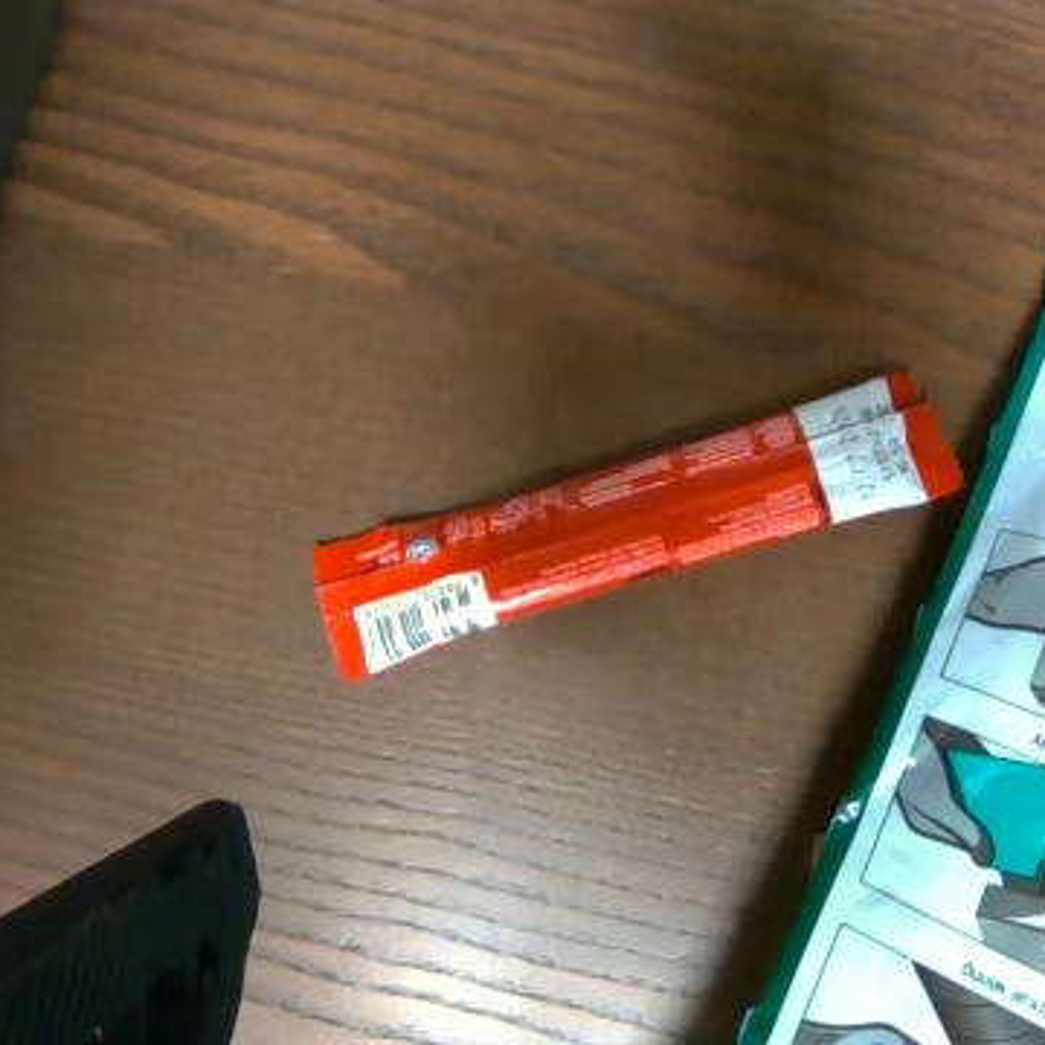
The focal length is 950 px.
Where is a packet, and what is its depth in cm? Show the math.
Position in the image: (460, 570)
Endpoints: (323, 617), (938, 424)
Size in pixels = √((938 − 323)² + (617 − 424)²) = 645 px
Real size ≈ 15.7 cm
Depth = focal length × real size ÷ size in pixels = 950 × 15.7 ÷ 645 = 23.1 cm
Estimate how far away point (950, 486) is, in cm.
23.1
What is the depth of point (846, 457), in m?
0.228
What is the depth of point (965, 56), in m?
0.250
